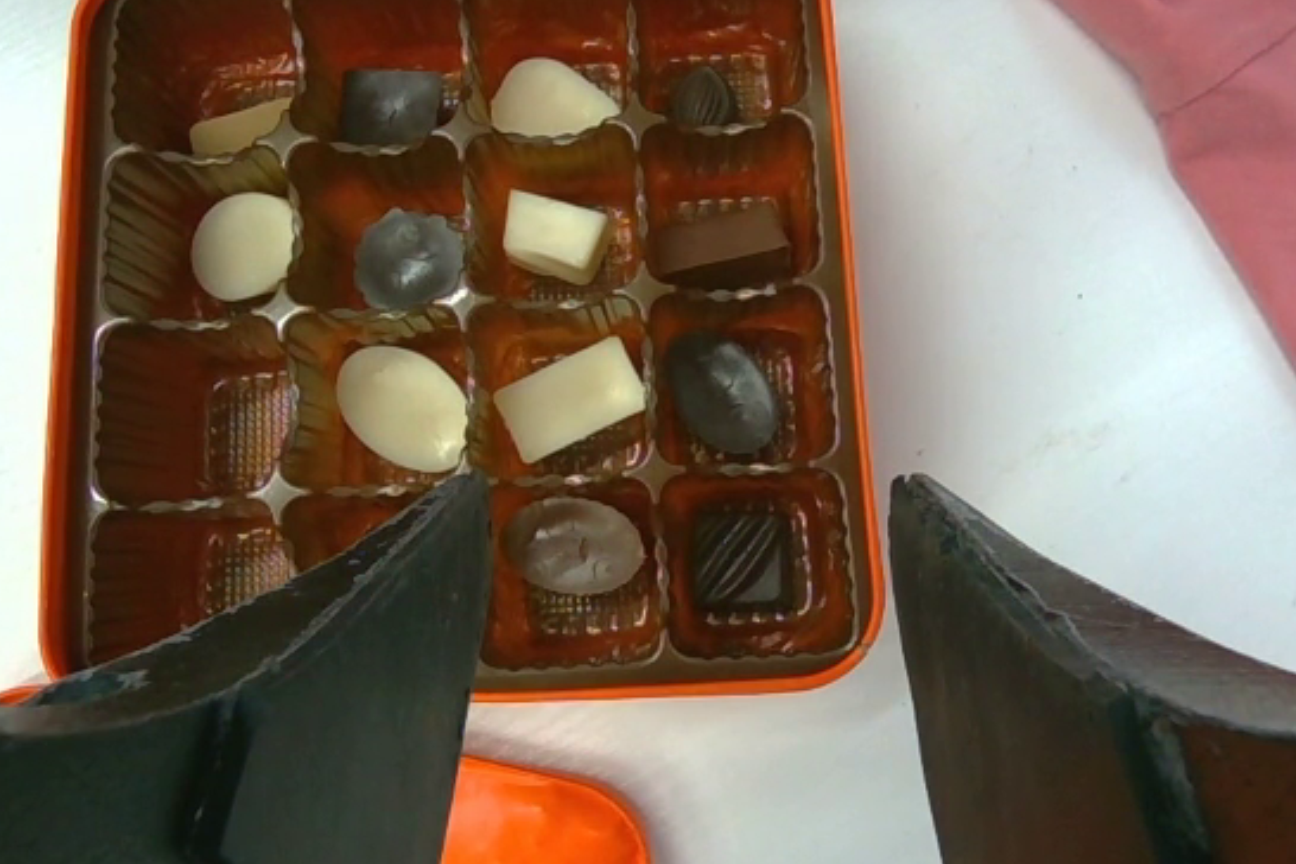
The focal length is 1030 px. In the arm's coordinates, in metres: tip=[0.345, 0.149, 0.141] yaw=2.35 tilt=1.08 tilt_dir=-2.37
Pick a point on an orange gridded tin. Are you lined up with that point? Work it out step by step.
Orange gridded tin: at (217, 483)
Where the gripper would land if it went straight down: (678, 530)
Gap right in the picture ≈ -0.119 m
Gap up in the picture ≈ 0.012 m
Picture right, in the arm's axes = (cos(yaw), sin(yaw)) = (cos(2.35), sin(2.35)) = (-0.703, 0.711)
Picture up, in the arm's axes = (-sin(yaw), cos(yaw)) = (-0.711, -0.703)
Move = gap right × picture right + gap up × picture up = -0.119 × (-0.703, 0.711) + 0.012 × (-0.711, -0.703) = (0.075, -0.093) m
Goal = tip + move = (0.345, 0.149) + (0.075, -0.093) = (0.420, 0.056) m
Distance to move = √(0.075² + (-0.093)²) = 0.119 m
Lined up (within 0.02 m)? 0.119 ≥ 0.02, so no
